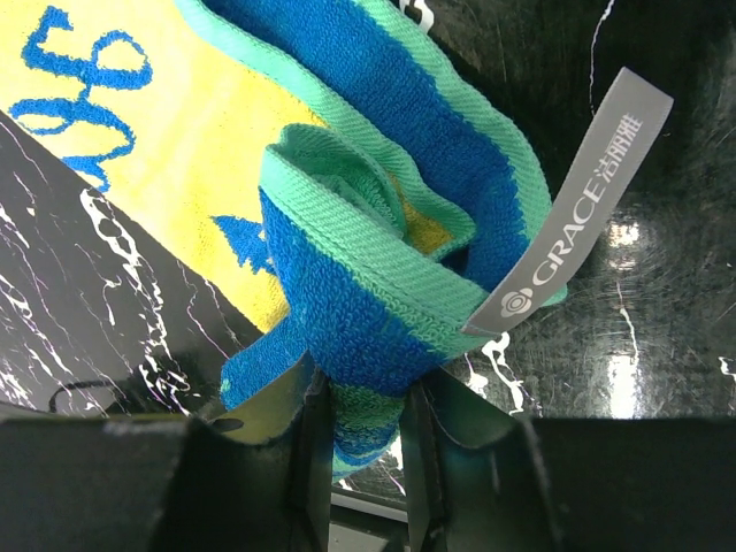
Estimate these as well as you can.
The side offset from the fingertips to the grey label works out to 40 millimeters to the right.
The depth of the grey label is 86 millimeters.
